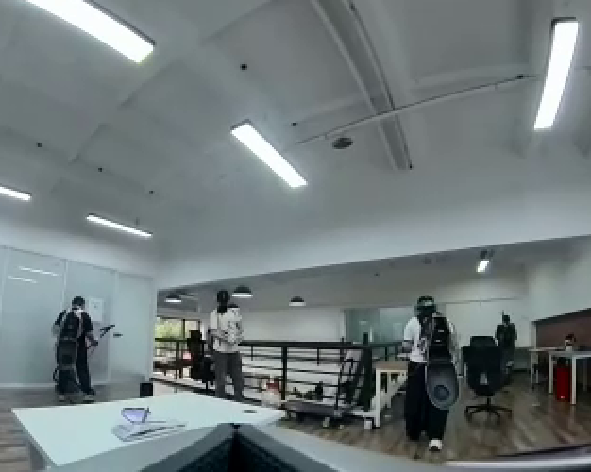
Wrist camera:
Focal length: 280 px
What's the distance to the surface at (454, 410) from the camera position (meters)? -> 3.49 m.
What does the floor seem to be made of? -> Wood or wood-look planks
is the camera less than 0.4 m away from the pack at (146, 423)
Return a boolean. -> False
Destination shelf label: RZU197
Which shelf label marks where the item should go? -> RZU197
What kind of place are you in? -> An open office or workshop space
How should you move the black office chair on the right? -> Roll it slowly, clear of people
